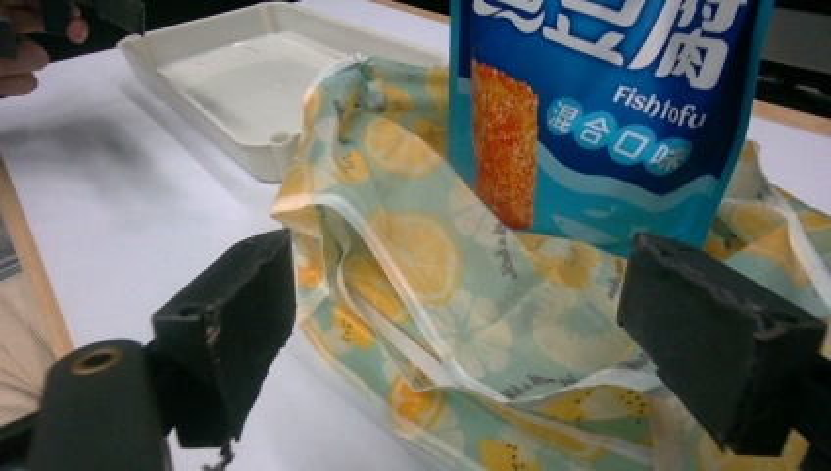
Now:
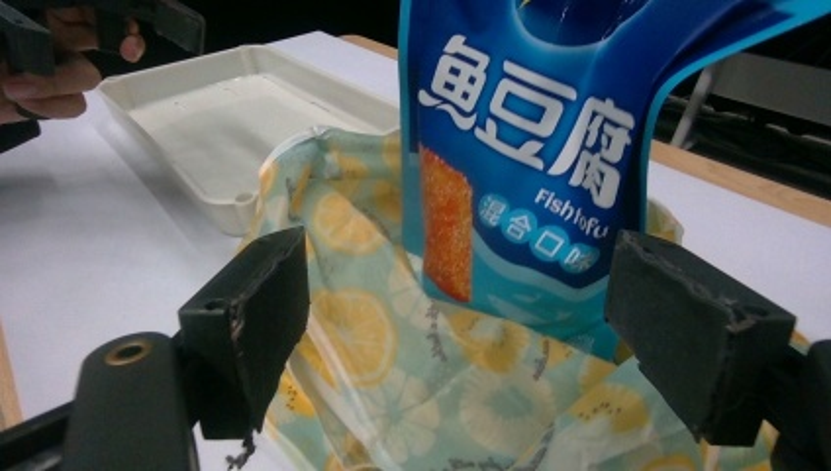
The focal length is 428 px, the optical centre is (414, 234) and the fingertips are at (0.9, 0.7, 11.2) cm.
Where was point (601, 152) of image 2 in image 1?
[702, 26]
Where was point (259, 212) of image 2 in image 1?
[305, 140]
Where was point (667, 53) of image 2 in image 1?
out of view
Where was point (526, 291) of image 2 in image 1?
[599, 204]
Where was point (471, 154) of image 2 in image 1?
[538, 56]
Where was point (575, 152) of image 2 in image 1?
[663, 38]
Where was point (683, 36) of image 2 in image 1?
out of view
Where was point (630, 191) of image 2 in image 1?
[737, 65]
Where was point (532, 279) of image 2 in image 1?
[608, 189]
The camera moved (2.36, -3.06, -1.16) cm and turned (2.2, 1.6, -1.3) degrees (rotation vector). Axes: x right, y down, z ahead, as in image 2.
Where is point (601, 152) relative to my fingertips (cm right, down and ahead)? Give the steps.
Same point in image 1: (702, 26)
Lens distortion: small
With the camera's turn undone = (702, 26) rotated by (-2.2, -1.6, 1.3) degrees = (685, 56)
Parallax in y = 56 - 152 = -96 px
Pixels from centre = 56 - 234 = -178 px
Depth = (focal length · move down - pixels from centre · move ahead) / parallax = (428 · (-3.06) - (-178) · (-1.16)) / (-96) = (-1309.68 - 206.48) / (-96) = -1516.16 / (-96) = 15.8 cm
Right of the camera = (x - centre x) · depth / focal length = (601 - 414) · 15.8 / 428 = 6.9 cm
Down from the camera = (y - centre y) · depth / focal length = (152 - 234) · 15.8 / 428 = -3.0 cm
From the fingertips = (right, down, depth) - fingertips = (6.9, -3.0, 15.8) - (0.9, 0.7, 11.2) = (6.0, -3.7, 4.6) cm
Between the fingers? no
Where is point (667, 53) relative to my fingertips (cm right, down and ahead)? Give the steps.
Same point in image 1: out of view, so can't triangulate
Estimated depth ≈ 13.5 cm
Right of the camera ≈ 8.1 cm
Down from the camera ≈ -5.8 cm
From the fingertips = (right, down, depth) - fingertips = (8.1, -5.8, 13.5) - (0.9, 0.7, 11.2) = (7.2, -6.5, 2.3) cm
Between the fingers? no
